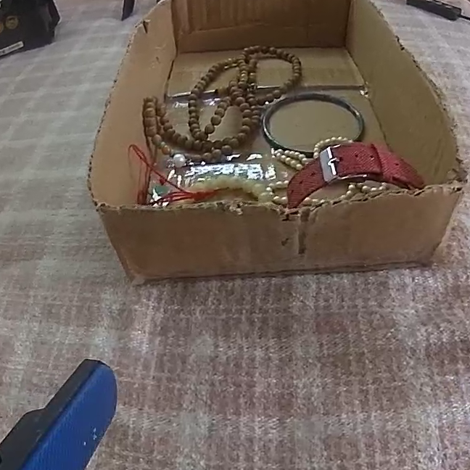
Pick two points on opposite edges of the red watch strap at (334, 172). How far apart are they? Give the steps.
Actual size ≈ 5.3 cm
Edge pixels: (290, 180), (405, 162)
Apparent size = √((405 - 290)² + (180 - 162)²) = 116 px
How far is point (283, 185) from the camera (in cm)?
25.3
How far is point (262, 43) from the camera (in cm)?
37.1
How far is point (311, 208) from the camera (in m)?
0.170
